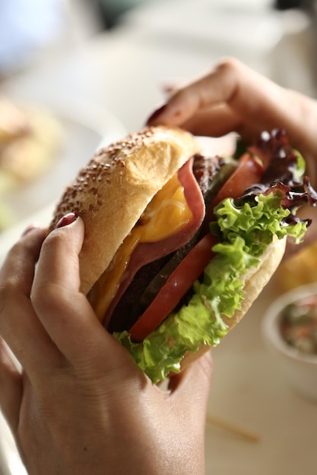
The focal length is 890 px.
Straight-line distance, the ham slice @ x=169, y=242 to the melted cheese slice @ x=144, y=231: 0.013 m.
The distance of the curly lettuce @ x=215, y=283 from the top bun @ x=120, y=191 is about 0.066 m.
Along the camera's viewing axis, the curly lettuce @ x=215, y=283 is 0.395 m out.
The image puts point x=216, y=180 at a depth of 0.459 m.
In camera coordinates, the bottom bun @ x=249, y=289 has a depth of 0.417 m.
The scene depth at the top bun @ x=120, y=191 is 0.421 m.
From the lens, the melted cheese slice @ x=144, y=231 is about 0.421 m away.
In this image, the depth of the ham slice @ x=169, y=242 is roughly 0.416 m.
